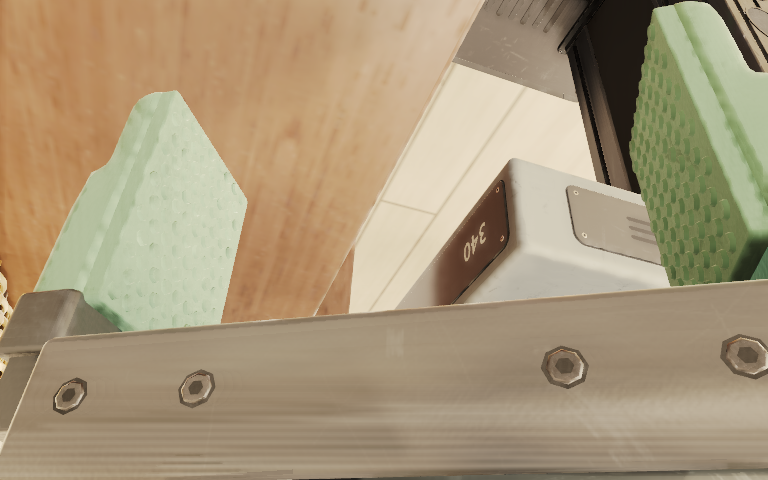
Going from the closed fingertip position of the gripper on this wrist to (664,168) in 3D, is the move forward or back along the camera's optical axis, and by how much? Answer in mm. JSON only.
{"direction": "back", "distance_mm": 23}

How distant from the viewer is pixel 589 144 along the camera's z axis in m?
0.840

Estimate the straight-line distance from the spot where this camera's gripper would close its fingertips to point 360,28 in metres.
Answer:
0.115

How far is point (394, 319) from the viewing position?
0.070 meters

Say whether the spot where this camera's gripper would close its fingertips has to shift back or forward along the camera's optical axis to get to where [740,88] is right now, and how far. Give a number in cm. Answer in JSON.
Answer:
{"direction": "back", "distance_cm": 4.1}

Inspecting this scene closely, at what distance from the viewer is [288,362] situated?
0.069 meters

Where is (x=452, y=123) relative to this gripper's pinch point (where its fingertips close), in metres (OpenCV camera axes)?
(0.169, -0.271, 1.340)

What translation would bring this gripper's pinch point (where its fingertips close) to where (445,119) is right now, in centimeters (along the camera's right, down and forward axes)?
(15.0, -28.0, 133.0)

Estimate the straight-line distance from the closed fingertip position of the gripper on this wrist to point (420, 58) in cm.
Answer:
11.9

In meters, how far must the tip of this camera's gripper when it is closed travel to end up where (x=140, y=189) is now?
0.059

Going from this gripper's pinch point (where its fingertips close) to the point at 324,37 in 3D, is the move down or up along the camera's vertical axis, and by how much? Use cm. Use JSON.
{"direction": "up", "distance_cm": 5.5}

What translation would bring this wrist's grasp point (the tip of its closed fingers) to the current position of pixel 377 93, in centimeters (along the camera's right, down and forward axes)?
(-0.9, -3.8, 12.4)

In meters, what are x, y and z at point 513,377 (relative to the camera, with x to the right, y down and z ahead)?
(0.014, 0.015, 0.062)

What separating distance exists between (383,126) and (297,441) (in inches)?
8.62

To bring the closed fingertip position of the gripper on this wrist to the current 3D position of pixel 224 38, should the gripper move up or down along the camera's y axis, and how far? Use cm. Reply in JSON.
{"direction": "up", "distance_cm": 5.5}

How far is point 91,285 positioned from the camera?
0.094m

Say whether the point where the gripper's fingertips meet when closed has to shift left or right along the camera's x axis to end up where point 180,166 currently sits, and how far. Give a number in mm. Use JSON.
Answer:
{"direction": "left", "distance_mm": 49}

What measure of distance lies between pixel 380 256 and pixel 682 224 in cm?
187.3

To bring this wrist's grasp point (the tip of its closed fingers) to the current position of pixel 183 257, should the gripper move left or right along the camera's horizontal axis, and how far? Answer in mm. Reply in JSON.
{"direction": "left", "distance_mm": 48}

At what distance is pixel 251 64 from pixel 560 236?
22.2cm
